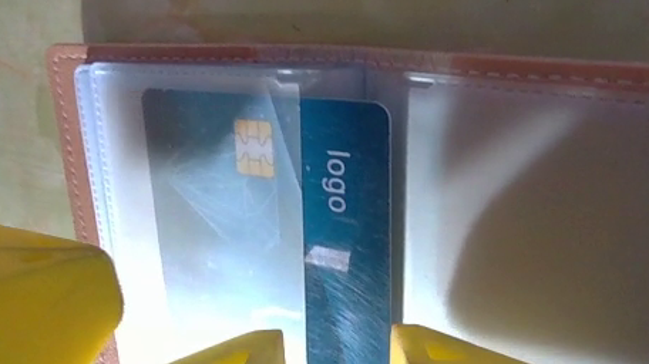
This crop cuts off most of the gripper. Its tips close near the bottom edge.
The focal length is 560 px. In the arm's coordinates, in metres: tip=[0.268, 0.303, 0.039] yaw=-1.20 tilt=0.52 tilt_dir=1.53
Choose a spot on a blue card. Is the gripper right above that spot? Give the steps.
Blue card: pixel (350, 208)
Going straight down, the gripper lands at: (365, 320)
Offset right in the image: about -0.002 m
Offset up in the image: about 0.022 m
Image right, in the arm's axes = (cos(yaw), sin(yaw)) = (cos(-1.20), sin(-1.20)) = (0.362, -0.932)
Image up, in the arm's axes = (-sin(yaw), cos(yaw)) = (0.932, 0.362)
Move = offset right * image right + offset up * image up = -0.002 * (0.362, -0.932) + 0.022 * (0.932, 0.362) = (0.020, 0.010) m
New position = tip + move = (0.268, 0.303) + (0.020, 0.010) = (0.288, 0.313) m
Length of the move = sqrt(0.020^2 + 0.010^2) = 0.022 m
Lined up (within 0.02 m)? 0.022 >= 0.02, so no
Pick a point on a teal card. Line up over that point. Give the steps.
Teal card: pixel (211, 223)
Going straight down, the gripper lands at: (365, 320)
Offset right in the image: about -0.034 m
Offset up in the image: about 0.014 m
Image right, in the arm's axes = (cos(yaw), sin(yaw)) = (cos(-1.20), sin(-1.20)) = (0.362, -0.932)
Image up, in the arm's axes = (-sin(yaw), cos(yaw)) = (0.932, 0.362)
Move = offset right * image right + offset up * image up = -0.034 * (0.362, -0.932) + 0.014 * (0.932, 0.362) = (0.001, 0.037) m
New position = tip + move = (0.268, 0.303) + (0.001, 0.037) = (0.269, 0.340) m
Length of the move = sqrt(0.001^2 + 0.037^2) = 0.037 m
Lined up before moving (within 0.02 m)? 0.037 >= 0.02, so no
